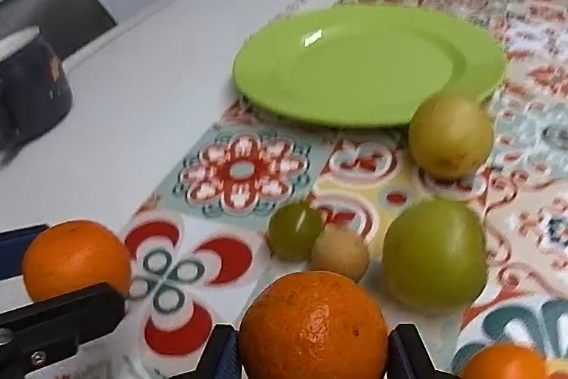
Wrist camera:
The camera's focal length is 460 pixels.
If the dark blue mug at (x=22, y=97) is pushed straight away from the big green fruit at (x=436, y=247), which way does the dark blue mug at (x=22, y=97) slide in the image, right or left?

left

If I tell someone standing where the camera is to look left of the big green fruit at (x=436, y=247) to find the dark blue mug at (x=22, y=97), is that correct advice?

yes

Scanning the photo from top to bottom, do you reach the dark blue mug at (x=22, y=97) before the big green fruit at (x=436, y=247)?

yes

